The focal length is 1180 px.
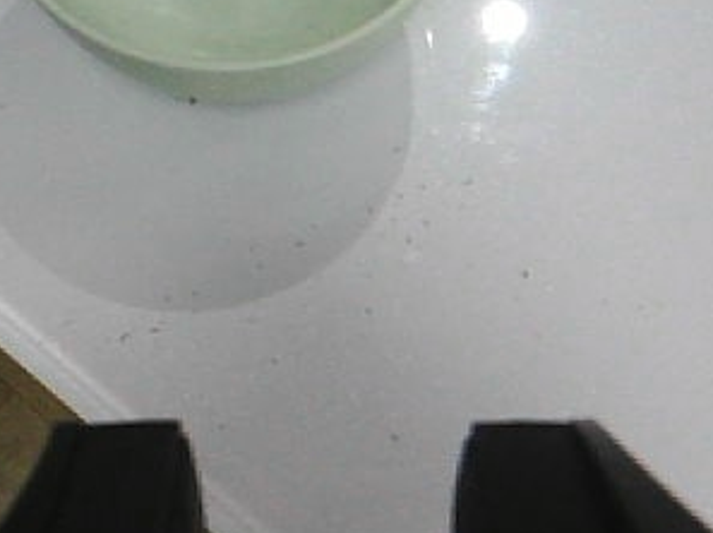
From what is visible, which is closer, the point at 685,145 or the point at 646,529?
the point at 646,529

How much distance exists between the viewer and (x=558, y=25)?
37.4 centimetres

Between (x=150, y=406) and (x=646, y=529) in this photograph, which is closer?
(x=646, y=529)

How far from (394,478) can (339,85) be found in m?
0.120

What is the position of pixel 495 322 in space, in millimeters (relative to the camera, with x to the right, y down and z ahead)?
(39, 16, 339)

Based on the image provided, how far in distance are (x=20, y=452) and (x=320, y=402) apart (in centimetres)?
83.1

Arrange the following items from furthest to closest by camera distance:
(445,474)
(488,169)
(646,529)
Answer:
1. (488,169)
2. (445,474)
3. (646,529)

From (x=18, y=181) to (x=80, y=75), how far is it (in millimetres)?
39

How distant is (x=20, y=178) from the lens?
0.348 metres

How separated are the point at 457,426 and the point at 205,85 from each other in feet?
0.378

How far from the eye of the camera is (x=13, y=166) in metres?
0.349

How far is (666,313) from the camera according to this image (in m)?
0.343

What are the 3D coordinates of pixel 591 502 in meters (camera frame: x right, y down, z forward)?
(0.019, 0.019, 0.099)

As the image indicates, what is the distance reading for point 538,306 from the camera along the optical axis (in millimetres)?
342

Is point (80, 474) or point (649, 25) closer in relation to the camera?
point (80, 474)

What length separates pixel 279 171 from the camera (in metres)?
0.352

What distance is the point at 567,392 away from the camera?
0.334 meters

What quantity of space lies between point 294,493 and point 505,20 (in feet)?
0.529

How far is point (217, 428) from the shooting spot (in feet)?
1.069

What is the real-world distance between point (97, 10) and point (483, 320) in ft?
0.472

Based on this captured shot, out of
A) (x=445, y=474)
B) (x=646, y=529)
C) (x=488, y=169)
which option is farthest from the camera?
(x=488, y=169)

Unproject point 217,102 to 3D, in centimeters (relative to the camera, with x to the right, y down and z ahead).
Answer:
(-3.9, -4.6, 32.7)

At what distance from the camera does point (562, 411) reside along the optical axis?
0.331 m
